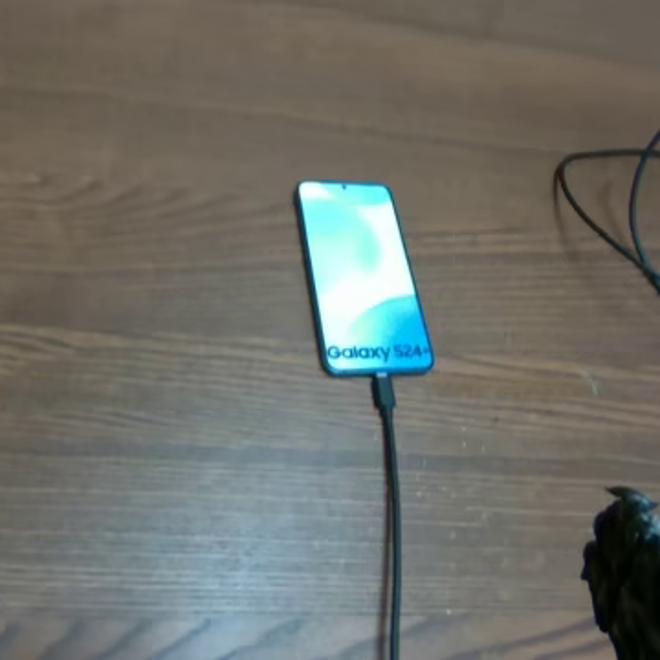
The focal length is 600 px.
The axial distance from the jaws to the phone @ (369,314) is 30 centimetres.
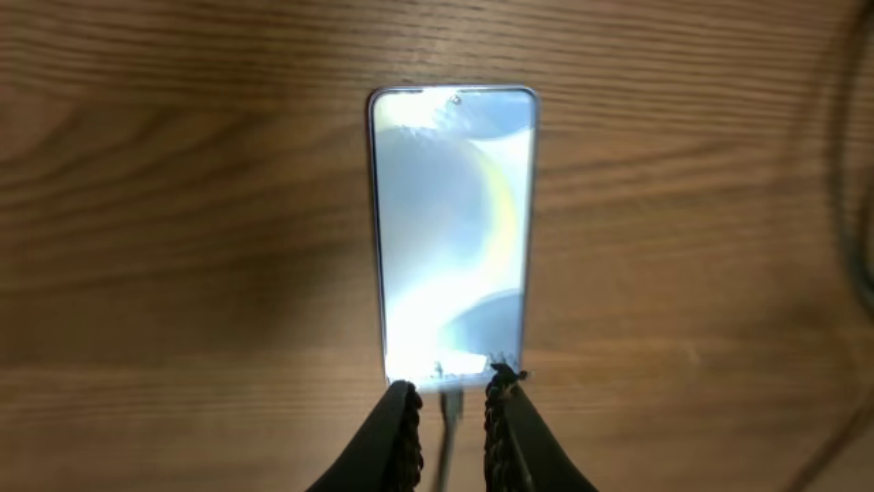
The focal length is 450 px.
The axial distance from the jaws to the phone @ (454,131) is 13 centimetres.
